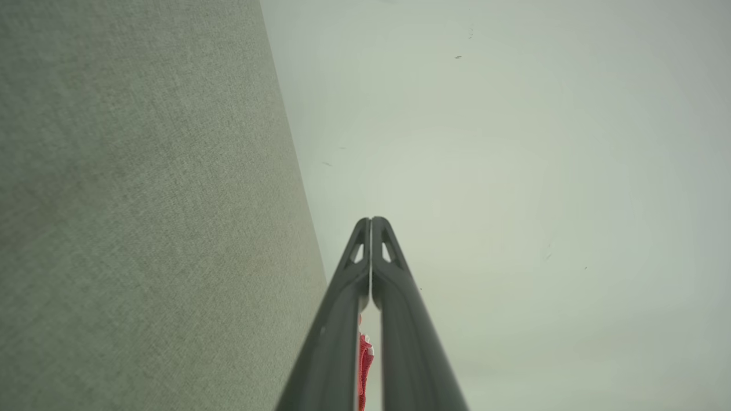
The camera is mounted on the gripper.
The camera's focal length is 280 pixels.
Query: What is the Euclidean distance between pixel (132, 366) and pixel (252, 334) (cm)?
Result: About 15.0 cm.
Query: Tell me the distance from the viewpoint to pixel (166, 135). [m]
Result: About 0.173 m.
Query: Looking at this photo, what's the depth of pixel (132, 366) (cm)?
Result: About 14.8 cm.
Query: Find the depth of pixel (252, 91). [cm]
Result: About 30.8 cm.
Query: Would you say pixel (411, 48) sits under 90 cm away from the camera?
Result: Yep.
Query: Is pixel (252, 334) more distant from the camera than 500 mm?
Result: Nope.
